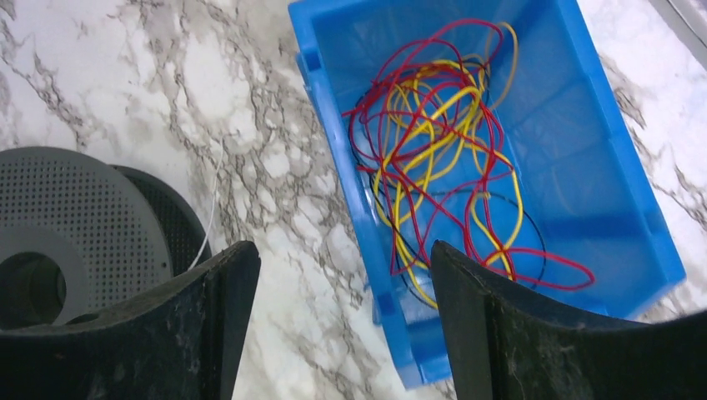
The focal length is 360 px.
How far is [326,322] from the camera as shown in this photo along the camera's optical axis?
0.957ft

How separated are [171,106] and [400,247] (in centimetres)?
23.2

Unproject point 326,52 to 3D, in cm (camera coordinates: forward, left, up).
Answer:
(23.5, 1.9, 9.8)

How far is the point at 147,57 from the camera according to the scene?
320mm

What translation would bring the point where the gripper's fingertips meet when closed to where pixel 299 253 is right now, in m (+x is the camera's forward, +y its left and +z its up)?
(0.149, 0.041, -0.023)

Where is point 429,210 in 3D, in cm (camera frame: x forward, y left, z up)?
(29.3, -6.0, -0.7)

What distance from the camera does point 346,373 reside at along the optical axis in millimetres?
287

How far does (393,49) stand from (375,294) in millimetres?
174

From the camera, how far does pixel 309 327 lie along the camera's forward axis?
0.292 m

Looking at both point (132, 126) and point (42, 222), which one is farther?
point (132, 126)

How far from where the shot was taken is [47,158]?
245mm

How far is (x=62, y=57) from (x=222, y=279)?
349mm

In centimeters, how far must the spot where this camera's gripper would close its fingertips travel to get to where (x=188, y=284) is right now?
6.7

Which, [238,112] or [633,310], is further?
[238,112]

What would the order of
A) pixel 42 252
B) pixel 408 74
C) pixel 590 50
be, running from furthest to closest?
pixel 408 74
pixel 42 252
pixel 590 50

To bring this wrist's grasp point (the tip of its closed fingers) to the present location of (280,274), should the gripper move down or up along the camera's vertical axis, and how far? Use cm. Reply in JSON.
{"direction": "down", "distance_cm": 4.0}

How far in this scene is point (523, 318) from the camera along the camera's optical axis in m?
0.067

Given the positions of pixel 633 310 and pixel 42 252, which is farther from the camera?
pixel 42 252

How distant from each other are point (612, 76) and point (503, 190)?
139 mm

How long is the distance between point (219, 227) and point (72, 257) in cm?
10.0

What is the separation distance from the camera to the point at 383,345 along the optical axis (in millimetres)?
288

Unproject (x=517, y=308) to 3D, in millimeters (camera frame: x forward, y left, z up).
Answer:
(75, -34, -22)

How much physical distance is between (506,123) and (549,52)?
0.074 metres

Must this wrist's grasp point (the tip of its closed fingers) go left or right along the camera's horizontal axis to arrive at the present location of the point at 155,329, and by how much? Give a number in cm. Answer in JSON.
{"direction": "left", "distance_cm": 3.6}

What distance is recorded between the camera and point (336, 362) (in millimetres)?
289

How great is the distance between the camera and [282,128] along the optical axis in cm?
30.9

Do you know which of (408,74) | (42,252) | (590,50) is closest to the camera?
(590,50)
